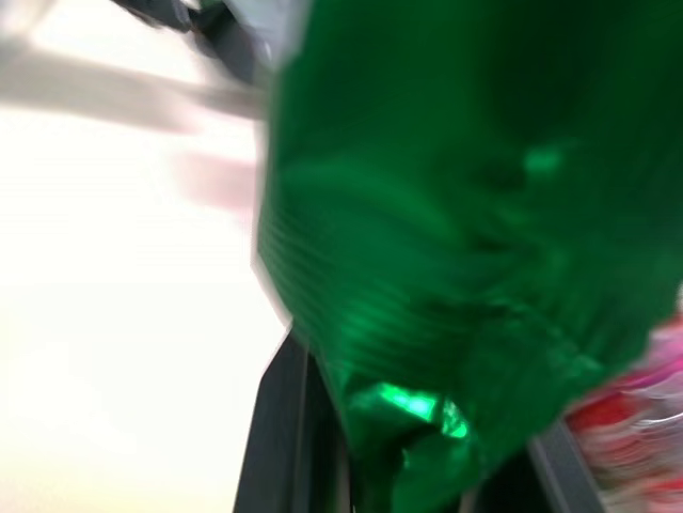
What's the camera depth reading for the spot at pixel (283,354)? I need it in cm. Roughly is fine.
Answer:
7 centimeters
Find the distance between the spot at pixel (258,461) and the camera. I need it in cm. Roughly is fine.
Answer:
6 centimeters
